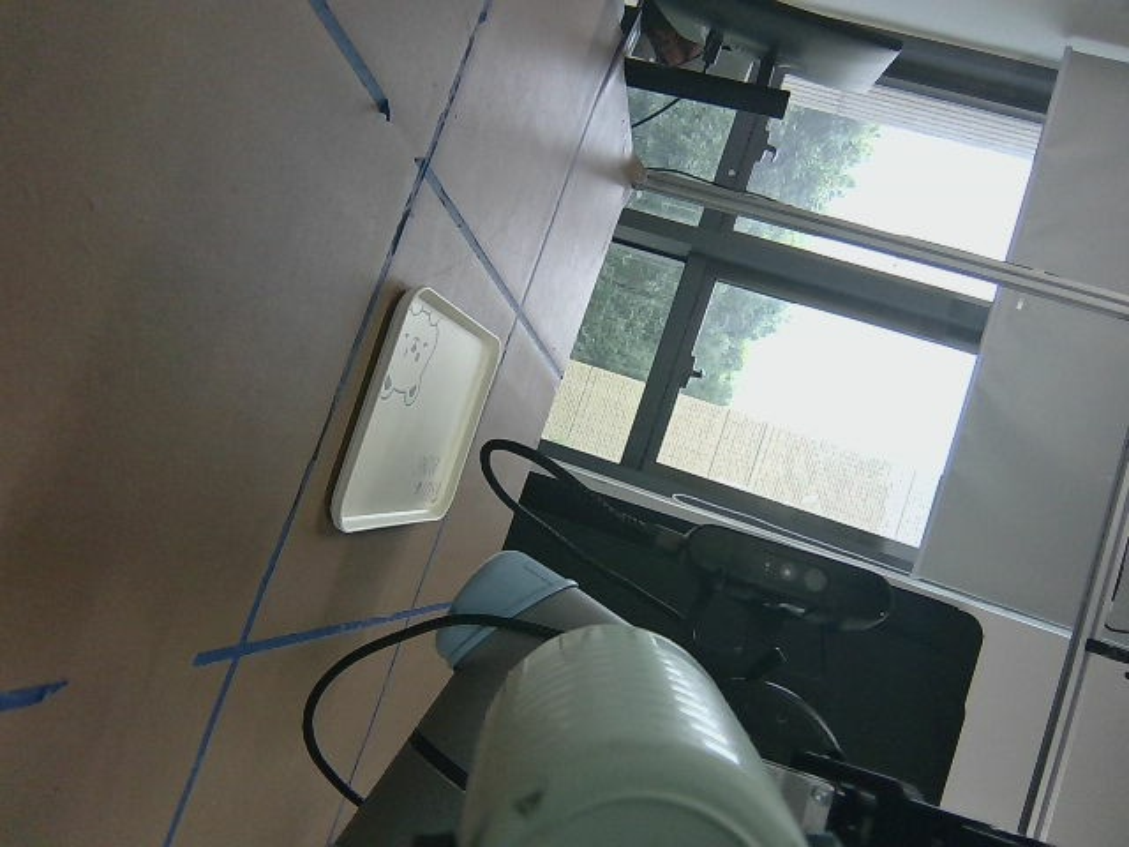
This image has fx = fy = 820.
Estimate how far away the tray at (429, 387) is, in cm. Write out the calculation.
True span ≈ 22.4 cm
Edges: (382, 526), (455, 308)
Apparent span = √((455 - 382)² + (526 - 308)²) = 230 px
Depth = focal length · true span / apparent span = 820 · 22.4 / 230 = 79.9 cm
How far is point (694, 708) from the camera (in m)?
0.16
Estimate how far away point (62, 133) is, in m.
0.33
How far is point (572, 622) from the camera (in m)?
0.47
